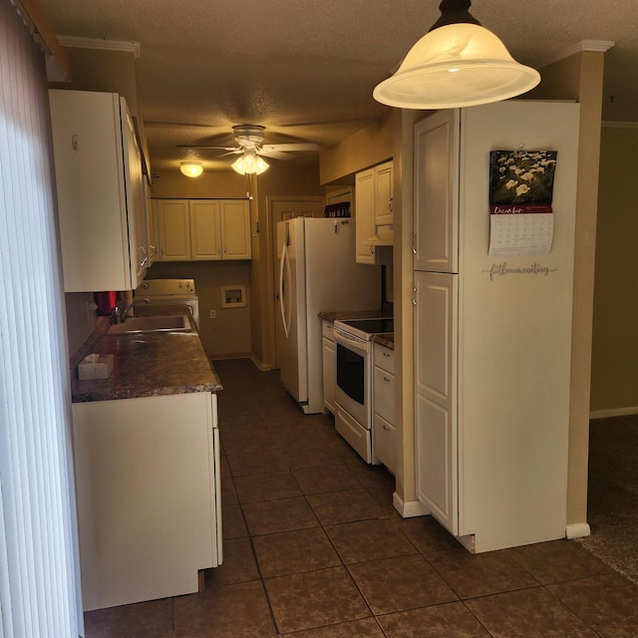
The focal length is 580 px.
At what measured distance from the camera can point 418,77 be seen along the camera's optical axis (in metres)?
1.47

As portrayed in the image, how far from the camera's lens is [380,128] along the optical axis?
428 centimetres

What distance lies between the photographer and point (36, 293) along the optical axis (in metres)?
1.62

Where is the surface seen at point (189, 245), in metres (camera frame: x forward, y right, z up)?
(7.06, -1.56, 0.89)

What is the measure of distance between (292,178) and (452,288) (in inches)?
173

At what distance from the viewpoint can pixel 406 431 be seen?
9.98 feet

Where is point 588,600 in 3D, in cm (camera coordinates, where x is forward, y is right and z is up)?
(234, 108, -113)

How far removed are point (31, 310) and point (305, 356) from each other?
11.6ft

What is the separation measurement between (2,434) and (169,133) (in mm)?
3754

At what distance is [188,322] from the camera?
436 cm

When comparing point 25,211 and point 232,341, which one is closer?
point 25,211

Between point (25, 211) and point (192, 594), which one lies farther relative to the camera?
point (192, 594)

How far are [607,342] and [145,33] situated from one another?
4019 millimetres

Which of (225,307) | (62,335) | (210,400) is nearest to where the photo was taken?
(62,335)

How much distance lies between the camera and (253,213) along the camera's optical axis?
6.88 meters

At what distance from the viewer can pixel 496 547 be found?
8.96 ft

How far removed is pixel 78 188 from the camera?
2.15m

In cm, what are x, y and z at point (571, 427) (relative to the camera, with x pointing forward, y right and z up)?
(281, 122, -52)

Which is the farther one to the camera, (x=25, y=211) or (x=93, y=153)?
(x=93, y=153)

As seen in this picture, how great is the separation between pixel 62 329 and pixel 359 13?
1619 millimetres

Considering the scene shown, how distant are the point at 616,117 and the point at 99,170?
3.77 meters

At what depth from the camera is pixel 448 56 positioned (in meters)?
1.29

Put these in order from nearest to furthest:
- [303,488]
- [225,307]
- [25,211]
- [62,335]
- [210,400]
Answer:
[25,211] → [62,335] → [210,400] → [303,488] → [225,307]
